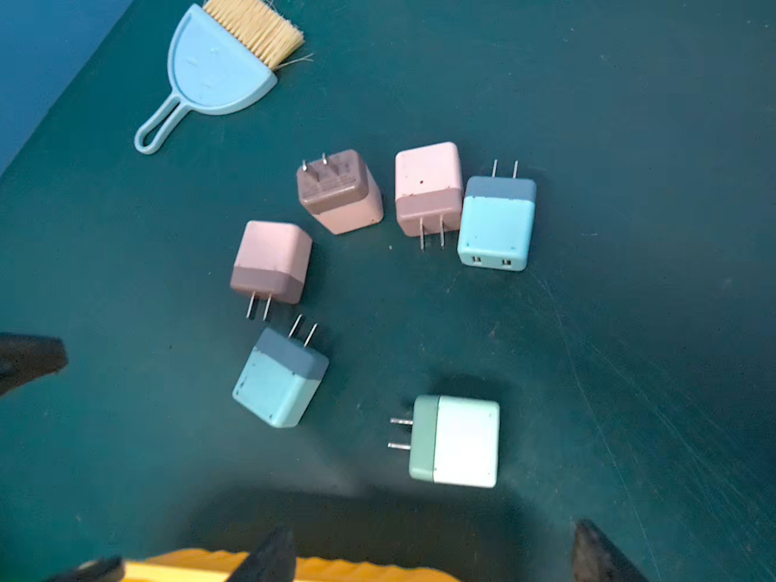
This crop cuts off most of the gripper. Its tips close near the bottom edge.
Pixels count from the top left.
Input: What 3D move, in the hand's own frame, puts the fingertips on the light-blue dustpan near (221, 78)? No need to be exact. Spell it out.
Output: left: seventeen centimetres; up: twelve centimetres; forward: thirty-one centimetres
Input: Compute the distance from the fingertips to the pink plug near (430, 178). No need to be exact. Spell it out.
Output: twenty centimetres
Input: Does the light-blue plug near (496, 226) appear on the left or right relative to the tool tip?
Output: right
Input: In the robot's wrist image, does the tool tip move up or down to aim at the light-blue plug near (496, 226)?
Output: up
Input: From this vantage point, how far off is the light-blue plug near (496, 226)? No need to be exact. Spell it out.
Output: twenty-two centimetres
